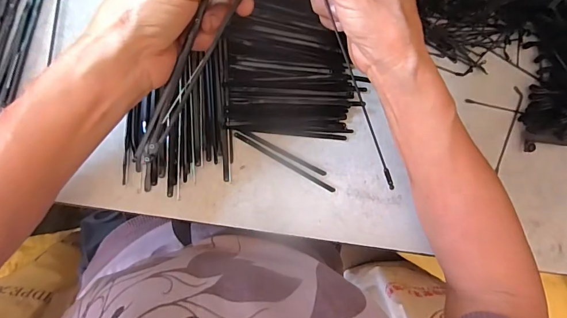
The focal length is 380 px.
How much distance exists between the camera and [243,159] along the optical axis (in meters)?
0.32

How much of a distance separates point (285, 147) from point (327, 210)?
0.07m

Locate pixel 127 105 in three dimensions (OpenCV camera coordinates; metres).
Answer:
(-0.096, -0.033, 0.232)

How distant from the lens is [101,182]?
11.79 inches

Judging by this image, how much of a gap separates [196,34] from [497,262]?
26.4 cm

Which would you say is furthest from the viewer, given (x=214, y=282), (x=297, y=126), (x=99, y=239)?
(x=99, y=239)

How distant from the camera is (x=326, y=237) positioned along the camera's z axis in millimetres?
333

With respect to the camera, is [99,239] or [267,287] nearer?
[267,287]

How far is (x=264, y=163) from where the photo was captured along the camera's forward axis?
32.4 cm

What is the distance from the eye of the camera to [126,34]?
0.20m

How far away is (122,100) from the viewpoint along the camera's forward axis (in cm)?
22.7

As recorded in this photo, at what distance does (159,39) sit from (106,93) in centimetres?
4.4

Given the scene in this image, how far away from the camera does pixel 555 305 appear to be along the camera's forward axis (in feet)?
1.69

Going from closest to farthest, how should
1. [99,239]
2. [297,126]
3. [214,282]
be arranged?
[214,282] < [297,126] < [99,239]

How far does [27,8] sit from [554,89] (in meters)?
0.46

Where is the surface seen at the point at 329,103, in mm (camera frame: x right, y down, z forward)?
(39, -47, 320)

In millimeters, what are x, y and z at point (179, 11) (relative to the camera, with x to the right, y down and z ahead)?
(-59, -83, 213)

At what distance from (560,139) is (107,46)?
1.258 feet

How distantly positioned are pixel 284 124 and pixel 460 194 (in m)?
0.15

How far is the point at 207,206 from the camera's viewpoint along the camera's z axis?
0.32 meters

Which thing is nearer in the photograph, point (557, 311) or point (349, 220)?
point (349, 220)

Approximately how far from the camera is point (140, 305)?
0.741 ft

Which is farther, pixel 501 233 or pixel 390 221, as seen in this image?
pixel 390 221
